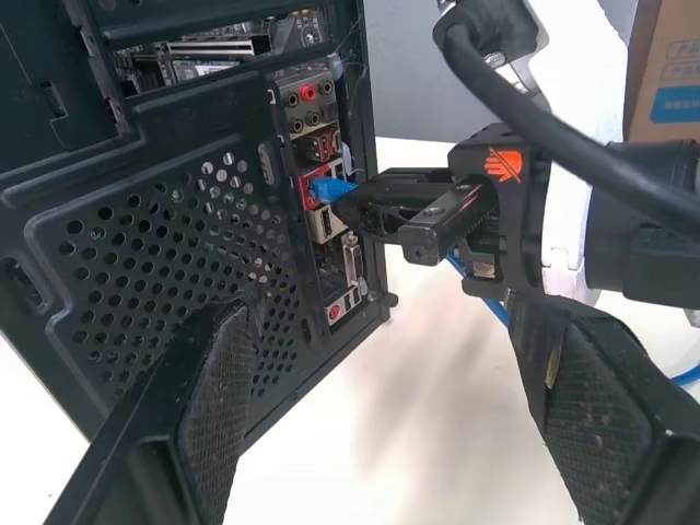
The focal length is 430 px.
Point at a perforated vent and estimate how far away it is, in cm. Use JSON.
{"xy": [159, 248], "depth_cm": 16.5}
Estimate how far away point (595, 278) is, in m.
0.130
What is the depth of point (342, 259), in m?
0.259
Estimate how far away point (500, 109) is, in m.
0.079
